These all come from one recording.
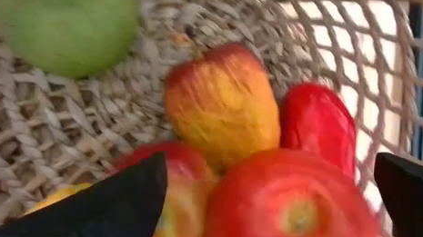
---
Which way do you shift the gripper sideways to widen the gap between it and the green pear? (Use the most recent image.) right
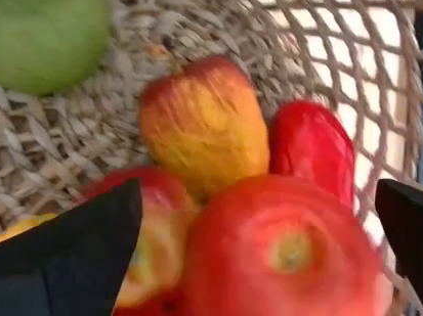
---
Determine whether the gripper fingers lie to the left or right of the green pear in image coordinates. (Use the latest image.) right
